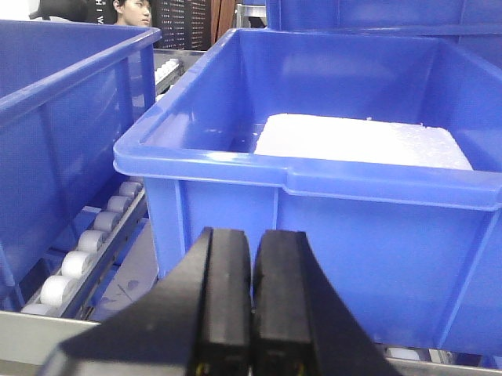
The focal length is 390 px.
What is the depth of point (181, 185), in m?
0.259
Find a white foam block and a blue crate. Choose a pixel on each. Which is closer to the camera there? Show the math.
White foam block: at (303, 136), depth ≈ 50.4 cm
Blue crate: at (77, 84), depth ≈ 43.2 cm
Comparison: 43.2 < 50.4
Closer: blue crate
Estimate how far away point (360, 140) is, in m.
0.490
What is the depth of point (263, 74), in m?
0.673
